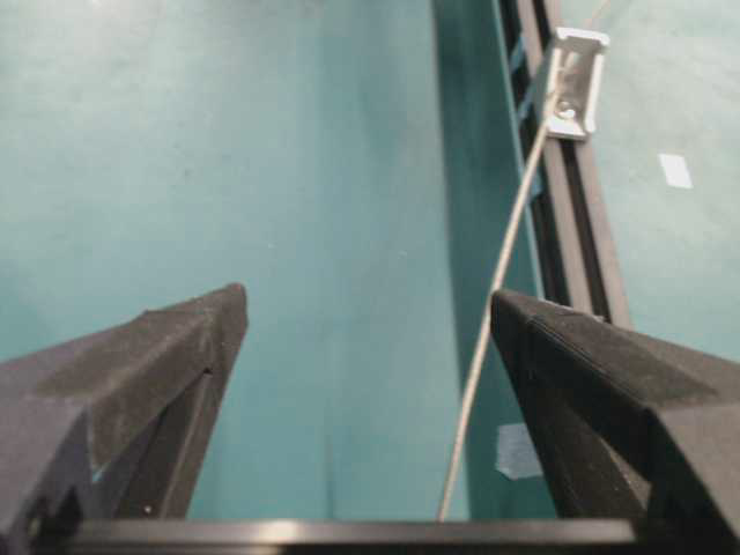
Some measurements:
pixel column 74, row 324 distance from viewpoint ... 9 inches
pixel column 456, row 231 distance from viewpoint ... 11 inches
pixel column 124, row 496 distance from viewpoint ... 5 inches
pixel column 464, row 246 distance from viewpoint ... 11 inches
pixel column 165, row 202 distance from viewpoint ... 11 inches
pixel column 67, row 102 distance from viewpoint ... 11 inches
